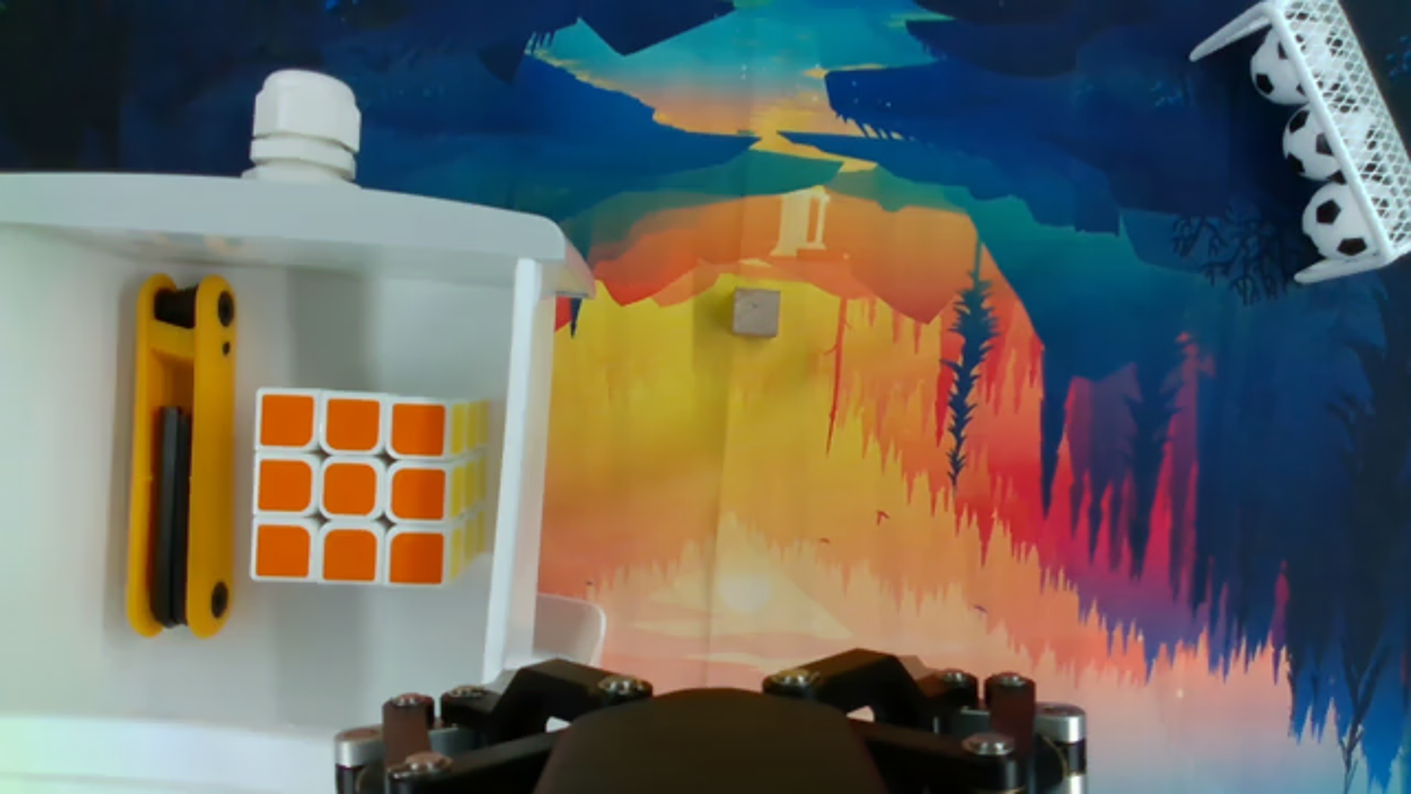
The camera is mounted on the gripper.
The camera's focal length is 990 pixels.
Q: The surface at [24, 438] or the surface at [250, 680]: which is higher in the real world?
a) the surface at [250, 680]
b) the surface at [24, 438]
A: b
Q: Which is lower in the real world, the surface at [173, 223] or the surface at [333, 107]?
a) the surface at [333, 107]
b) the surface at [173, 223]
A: a
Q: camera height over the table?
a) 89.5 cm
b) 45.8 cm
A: b
